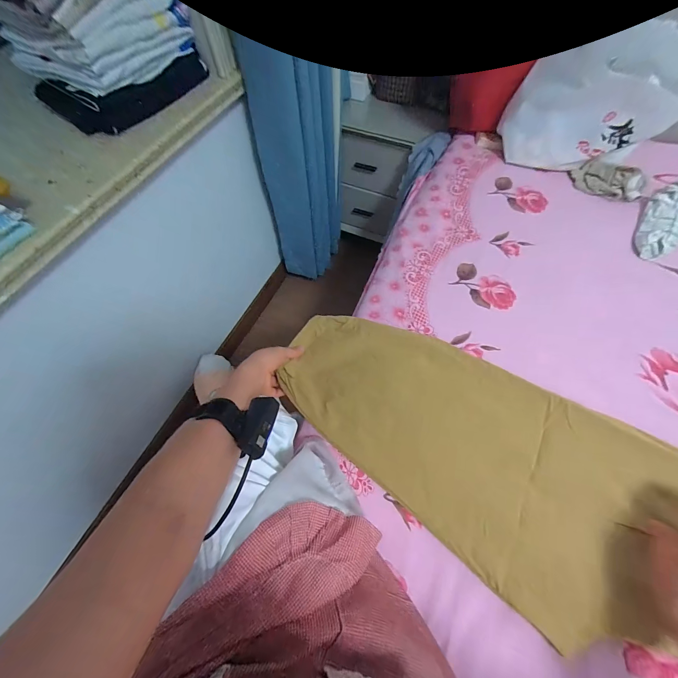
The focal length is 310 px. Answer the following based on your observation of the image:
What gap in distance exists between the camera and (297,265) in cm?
119.5

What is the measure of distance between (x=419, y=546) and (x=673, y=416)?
1.553ft

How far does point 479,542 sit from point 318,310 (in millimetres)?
1034

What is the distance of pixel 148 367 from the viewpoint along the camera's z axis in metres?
0.97

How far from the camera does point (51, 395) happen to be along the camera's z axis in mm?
710

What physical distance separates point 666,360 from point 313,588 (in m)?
0.70

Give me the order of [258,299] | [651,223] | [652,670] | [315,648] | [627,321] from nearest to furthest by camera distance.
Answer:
[315,648] < [652,670] < [627,321] < [651,223] < [258,299]

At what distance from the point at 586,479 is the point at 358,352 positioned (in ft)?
1.31

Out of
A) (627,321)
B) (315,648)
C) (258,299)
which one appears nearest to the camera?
(315,648)

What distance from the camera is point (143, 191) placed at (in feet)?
2.08

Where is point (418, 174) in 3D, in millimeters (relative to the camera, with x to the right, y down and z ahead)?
(215, -449, 858)

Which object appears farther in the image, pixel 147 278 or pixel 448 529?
pixel 147 278

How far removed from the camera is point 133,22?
54.0cm

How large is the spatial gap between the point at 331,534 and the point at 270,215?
3.100 feet

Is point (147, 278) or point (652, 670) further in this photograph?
point (147, 278)

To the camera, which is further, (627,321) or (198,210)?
(198,210)

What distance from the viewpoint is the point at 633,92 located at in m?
0.59

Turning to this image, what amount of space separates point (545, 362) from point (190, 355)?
3.397 feet

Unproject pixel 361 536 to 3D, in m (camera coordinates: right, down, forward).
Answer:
(0.027, 0.243, 0.387)

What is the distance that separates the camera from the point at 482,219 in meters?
0.71

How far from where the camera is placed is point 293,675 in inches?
11.67

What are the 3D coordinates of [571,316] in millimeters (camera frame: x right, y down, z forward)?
(451, -44, 609)

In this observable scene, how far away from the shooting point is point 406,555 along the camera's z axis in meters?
0.45
